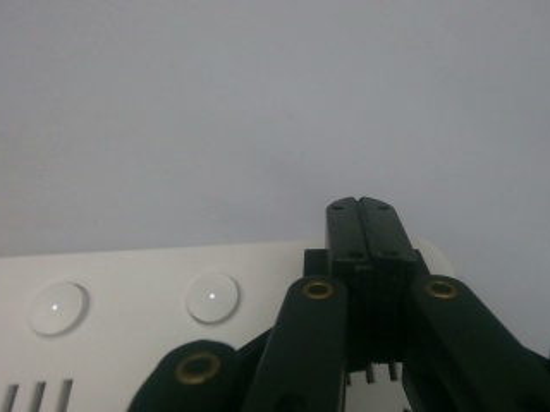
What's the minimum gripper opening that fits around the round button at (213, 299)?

1.5 cm.

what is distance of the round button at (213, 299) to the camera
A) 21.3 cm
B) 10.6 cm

B) 10.6 cm

